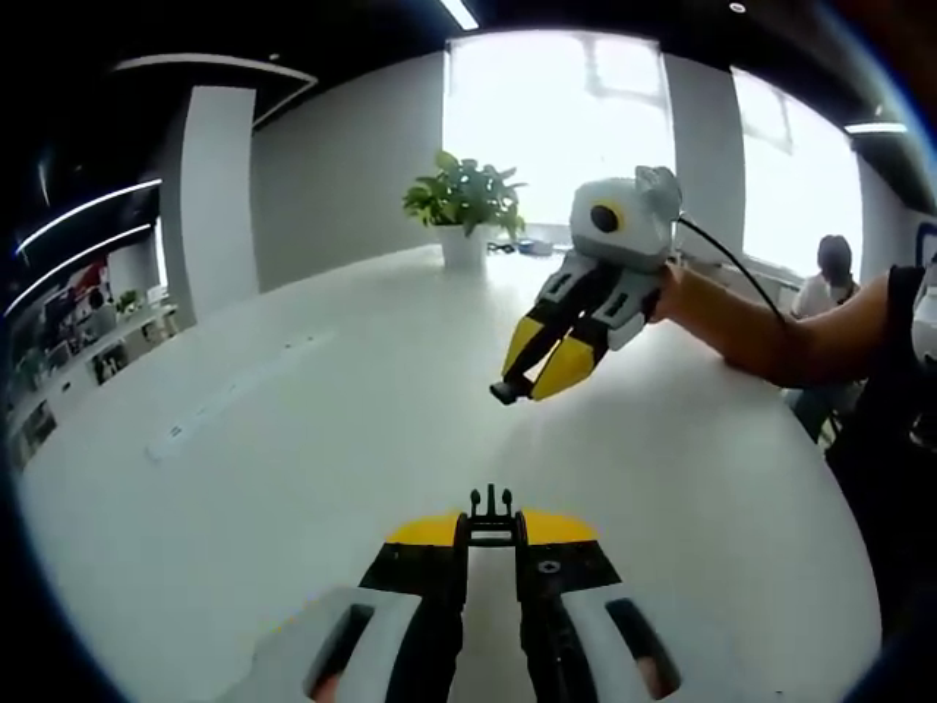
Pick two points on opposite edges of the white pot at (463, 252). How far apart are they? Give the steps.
Real size ≈ 12.8 cm
Opposite edges: (442, 248), (486, 248)
Size in the image = 486 - 442 = 44 px
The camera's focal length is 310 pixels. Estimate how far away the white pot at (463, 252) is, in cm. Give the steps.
Depth = focal length * real size / size in the image = 310 * 12.8 / 44 = 90.2 cm
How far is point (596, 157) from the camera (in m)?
1.72
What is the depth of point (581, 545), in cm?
7.7
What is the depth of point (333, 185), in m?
2.04
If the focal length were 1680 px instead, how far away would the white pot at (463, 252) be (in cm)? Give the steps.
Depth = focal length * real size / size in the image = 1680 * 12.8 / 44 = 488.7 cm
